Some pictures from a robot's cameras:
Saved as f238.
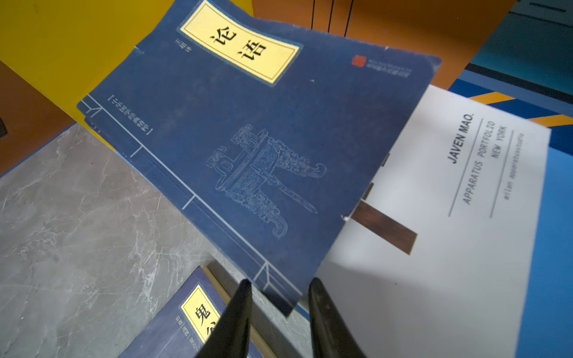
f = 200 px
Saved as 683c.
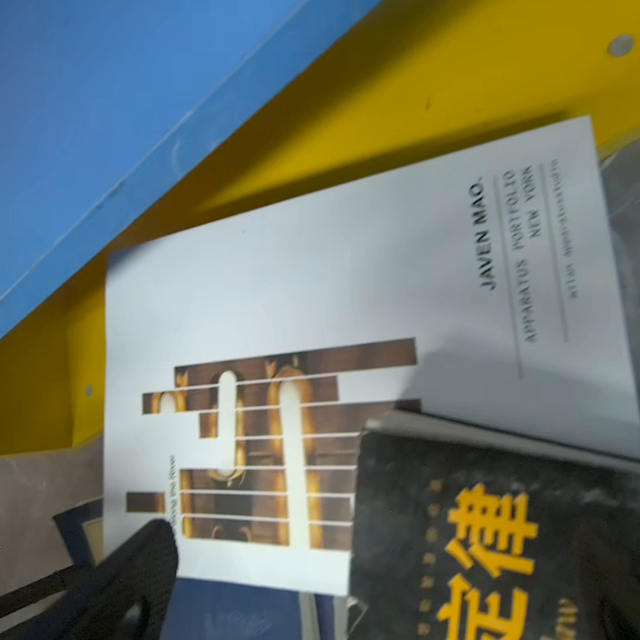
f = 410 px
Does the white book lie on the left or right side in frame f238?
right
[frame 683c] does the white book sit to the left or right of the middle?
right
